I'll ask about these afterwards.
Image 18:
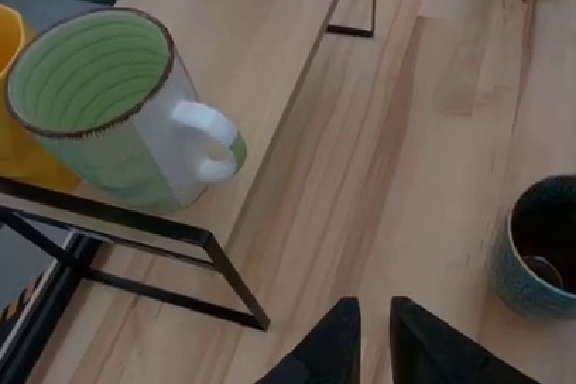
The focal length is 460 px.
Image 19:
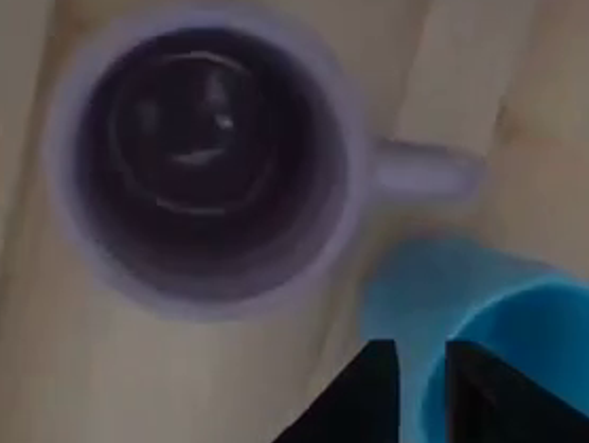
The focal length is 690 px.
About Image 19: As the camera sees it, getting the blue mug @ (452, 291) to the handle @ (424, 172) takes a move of 1 cm left, 4 cm up and 4 cm back.
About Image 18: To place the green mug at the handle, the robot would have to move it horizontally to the right in the image.
